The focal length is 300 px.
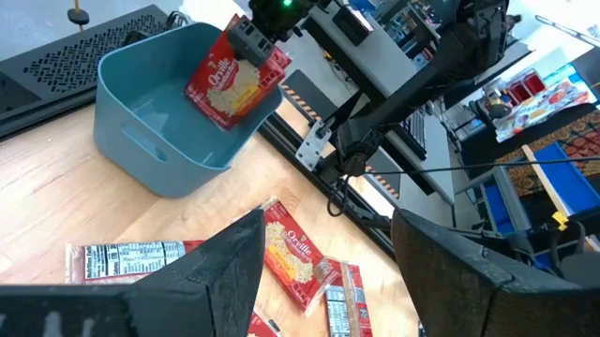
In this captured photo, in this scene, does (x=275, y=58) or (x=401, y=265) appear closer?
(x=401, y=265)

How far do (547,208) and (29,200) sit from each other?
3608 millimetres

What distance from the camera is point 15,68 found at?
2.084 feet

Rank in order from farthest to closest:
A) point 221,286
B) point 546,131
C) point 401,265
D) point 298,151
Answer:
point 546,131, point 298,151, point 401,265, point 221,286

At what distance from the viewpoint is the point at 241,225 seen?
8.9 centimetres

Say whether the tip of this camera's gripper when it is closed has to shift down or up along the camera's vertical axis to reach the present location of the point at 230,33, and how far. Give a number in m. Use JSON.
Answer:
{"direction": "up", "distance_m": 0.183}

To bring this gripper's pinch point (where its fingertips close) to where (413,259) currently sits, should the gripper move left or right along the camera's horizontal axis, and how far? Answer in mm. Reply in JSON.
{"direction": "right", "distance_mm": 22}

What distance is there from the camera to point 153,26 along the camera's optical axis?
0.973 metres

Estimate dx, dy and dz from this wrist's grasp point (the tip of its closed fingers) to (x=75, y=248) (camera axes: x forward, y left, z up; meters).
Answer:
(0.209, 0.251, -0.063)

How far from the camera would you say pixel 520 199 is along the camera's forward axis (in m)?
3.123

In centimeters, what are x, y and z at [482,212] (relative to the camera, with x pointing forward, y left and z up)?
(353.3, -210.9, -48.8)

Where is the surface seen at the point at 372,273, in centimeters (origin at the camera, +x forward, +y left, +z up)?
(63.3, -14.7, -21.4)

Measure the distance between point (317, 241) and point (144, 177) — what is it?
1.062ft

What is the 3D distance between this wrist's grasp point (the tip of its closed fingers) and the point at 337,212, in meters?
0.557

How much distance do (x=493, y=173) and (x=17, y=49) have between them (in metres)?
3.845

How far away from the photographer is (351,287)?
0.545 meters

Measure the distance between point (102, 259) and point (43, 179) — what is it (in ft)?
0.373

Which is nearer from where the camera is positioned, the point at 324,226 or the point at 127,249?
the point at 127,249

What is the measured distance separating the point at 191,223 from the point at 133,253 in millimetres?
92

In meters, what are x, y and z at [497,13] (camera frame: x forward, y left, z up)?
(0.410, -0.267, 0.216)

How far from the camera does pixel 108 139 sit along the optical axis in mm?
355

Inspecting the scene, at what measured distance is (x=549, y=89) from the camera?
3875mm

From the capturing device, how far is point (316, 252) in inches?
21.13

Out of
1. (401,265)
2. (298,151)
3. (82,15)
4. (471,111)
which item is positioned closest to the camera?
(401,265)

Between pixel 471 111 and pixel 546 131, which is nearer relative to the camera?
pixel 546 131

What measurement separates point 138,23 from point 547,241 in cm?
119.6

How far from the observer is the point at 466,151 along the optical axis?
4209mm
